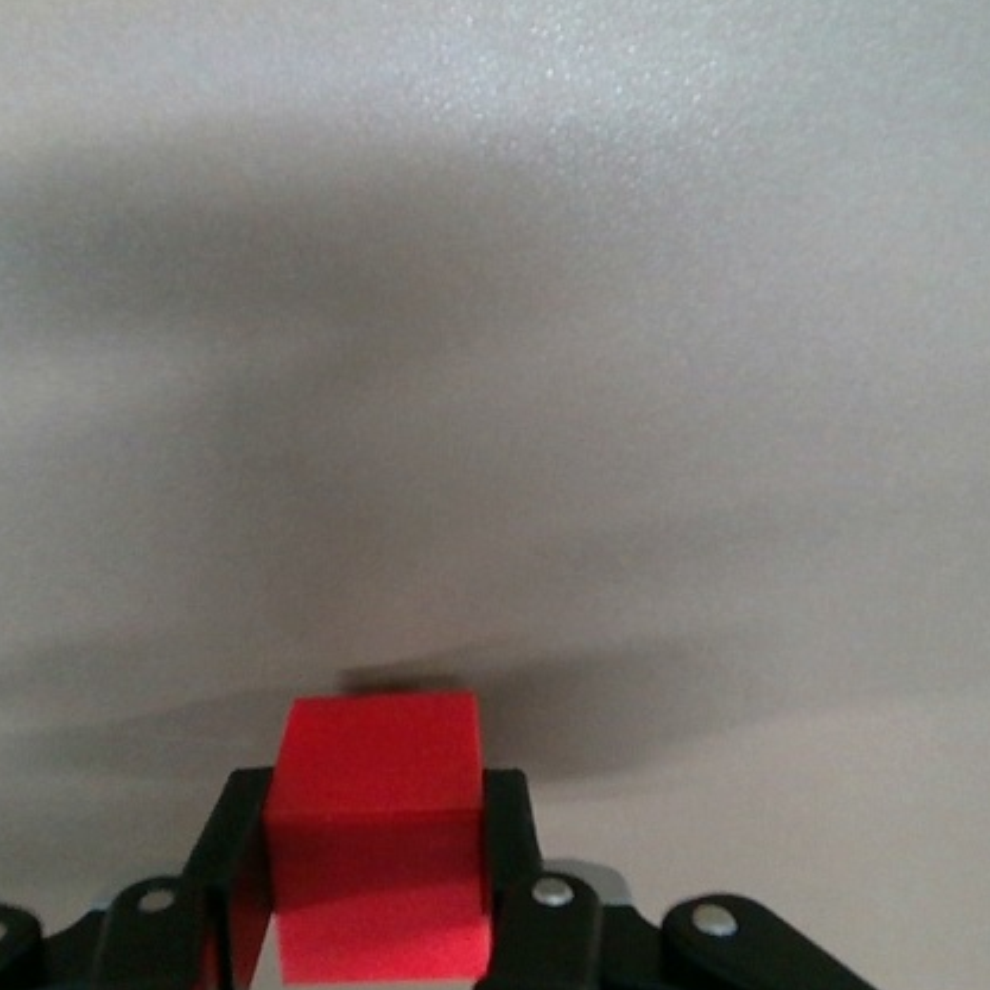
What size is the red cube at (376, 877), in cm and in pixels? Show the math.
True size ≈ 4.7 cm
Edges: (367, 697), (382, 979)
Size in the image = √((382 - 367)² + (979 - 697)²) = 282 px
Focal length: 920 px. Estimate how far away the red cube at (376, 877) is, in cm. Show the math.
Distance = focal length · true size / size in the image = 920 · 4.7 / 282 = 15.3 cm
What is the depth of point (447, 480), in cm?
17.0
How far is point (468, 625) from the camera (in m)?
0.179
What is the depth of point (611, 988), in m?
0.105
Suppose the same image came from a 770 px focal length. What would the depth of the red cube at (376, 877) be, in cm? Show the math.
Distance = focal length · true size / size in the image = 770 · 4.7 / 282 = 12.8 cm
